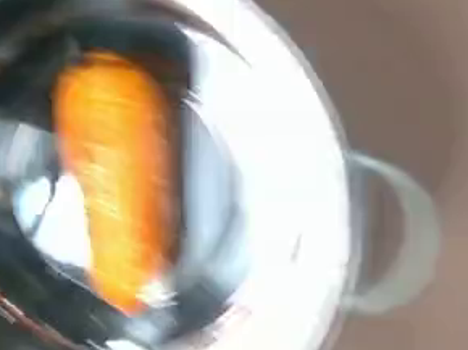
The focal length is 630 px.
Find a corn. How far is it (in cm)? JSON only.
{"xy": [117, 178], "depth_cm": 32.4}
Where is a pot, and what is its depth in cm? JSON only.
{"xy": [284, 208], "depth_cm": 34.6}
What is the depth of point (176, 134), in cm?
34.6
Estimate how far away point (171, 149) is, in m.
0.345
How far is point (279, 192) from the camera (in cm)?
34.7
